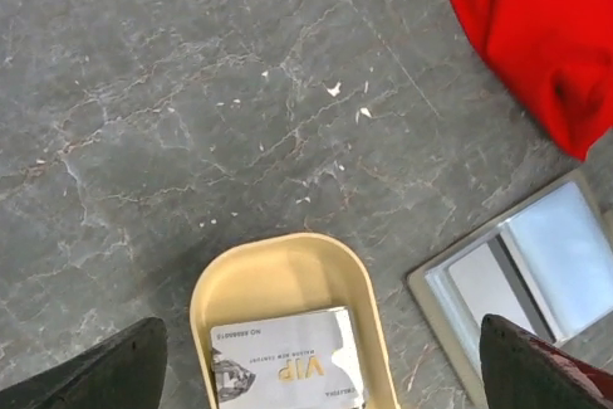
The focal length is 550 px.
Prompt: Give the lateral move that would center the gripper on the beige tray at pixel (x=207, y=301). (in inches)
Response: left by 2.7 in

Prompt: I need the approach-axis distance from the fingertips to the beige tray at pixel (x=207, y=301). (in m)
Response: approx. 0.104 m

